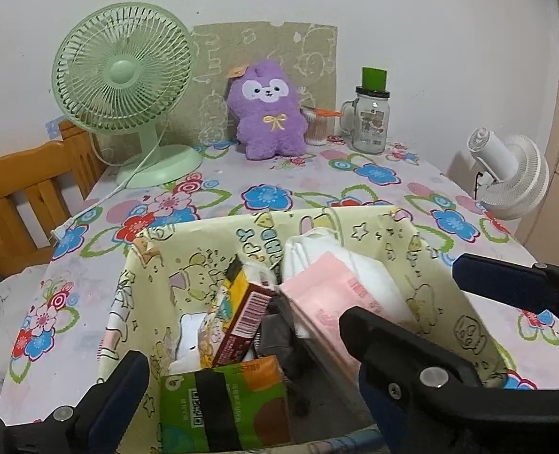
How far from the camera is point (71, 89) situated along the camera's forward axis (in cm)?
30.7

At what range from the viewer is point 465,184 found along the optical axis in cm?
89.2

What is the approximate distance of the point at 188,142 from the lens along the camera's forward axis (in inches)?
24.69

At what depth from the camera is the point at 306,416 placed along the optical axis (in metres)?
0.165

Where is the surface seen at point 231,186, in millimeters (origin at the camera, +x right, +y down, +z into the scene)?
(-75, -65, 450)

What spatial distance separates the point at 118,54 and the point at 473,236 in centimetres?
55.8

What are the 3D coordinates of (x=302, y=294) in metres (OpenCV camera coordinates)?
(0.012, 0.034, 0.145)

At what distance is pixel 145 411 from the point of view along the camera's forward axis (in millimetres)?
113

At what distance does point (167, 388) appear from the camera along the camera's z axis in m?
0.138

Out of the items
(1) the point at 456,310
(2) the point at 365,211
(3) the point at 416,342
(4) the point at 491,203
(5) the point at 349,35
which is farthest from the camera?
(4) the point at 491,203

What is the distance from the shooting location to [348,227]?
21.0cm

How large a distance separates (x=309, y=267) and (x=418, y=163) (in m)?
0.531

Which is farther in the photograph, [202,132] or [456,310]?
[202,132]

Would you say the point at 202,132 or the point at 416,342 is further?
the point at 202,132

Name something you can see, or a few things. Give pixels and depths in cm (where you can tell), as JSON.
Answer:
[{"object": "green tissue pack", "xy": [226, 405], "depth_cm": 13.0}, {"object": "green desk fan", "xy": [127, 88], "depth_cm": 33.4}, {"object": "brown box", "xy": [244, 323], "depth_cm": 16.1}, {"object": "white fan", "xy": [508, 172]}, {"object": "purple plush", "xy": [268, 111], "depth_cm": 51.6}, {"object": "yellow cartoon-print fabric bin", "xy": [202, 247], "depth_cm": 19.4}]

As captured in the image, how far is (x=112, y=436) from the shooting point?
0.196 feet

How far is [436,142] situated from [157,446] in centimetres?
94.1

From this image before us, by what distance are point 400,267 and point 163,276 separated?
0.172 meters
